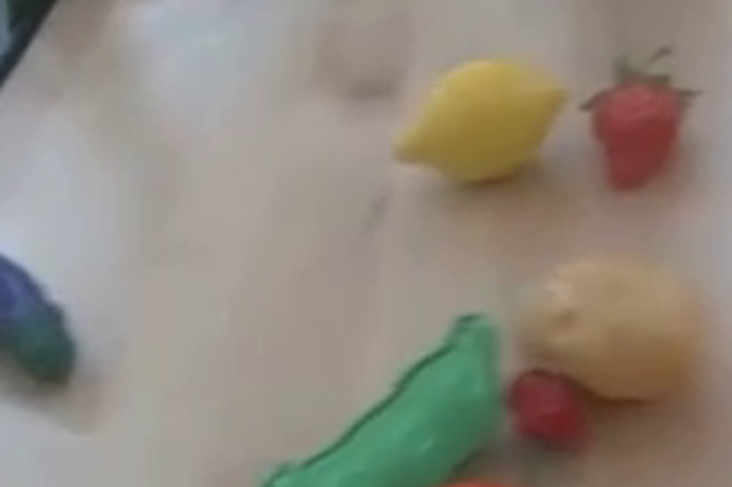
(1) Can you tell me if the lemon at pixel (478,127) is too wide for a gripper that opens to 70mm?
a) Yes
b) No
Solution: b
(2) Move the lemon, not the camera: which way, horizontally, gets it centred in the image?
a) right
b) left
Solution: b
